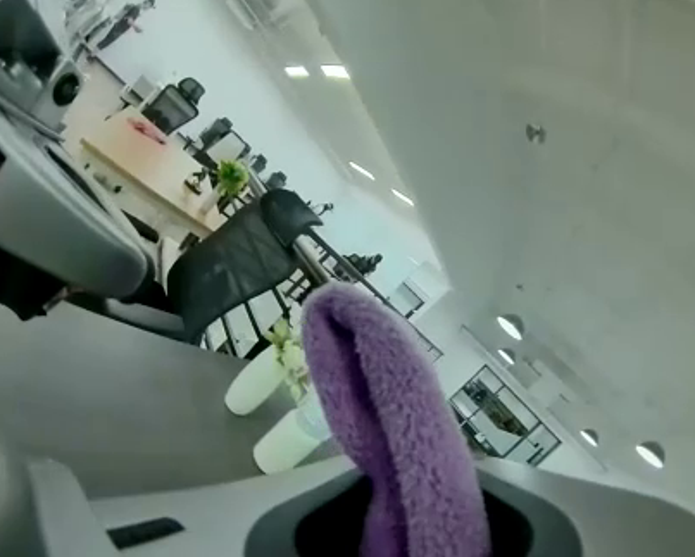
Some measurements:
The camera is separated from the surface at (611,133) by 1.41 m.
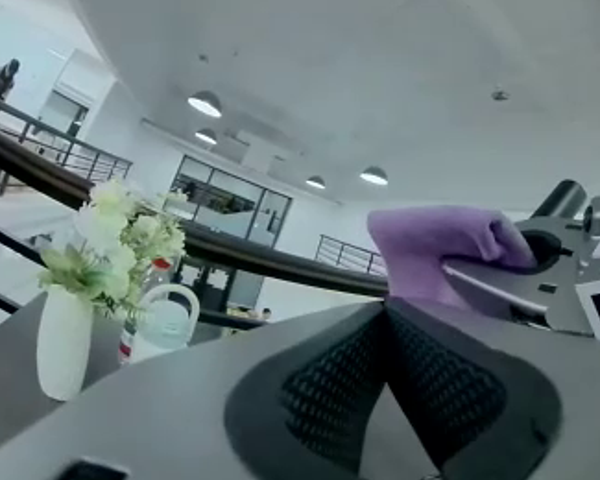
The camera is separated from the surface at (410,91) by 3.38 m.
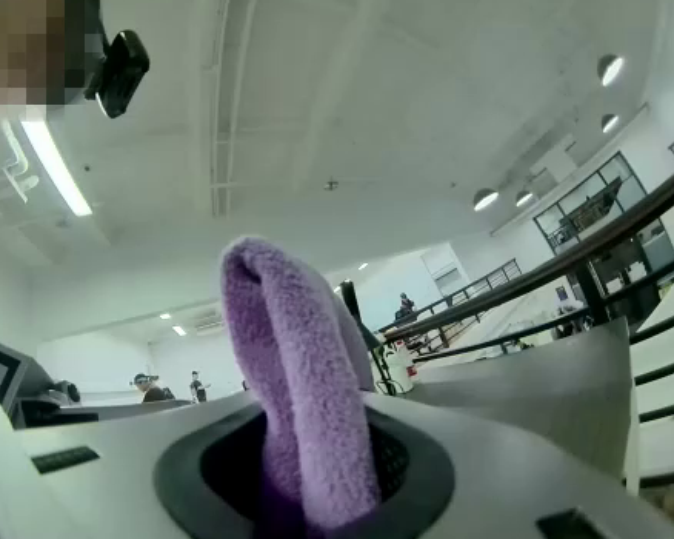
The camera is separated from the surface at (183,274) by 2.72 m.
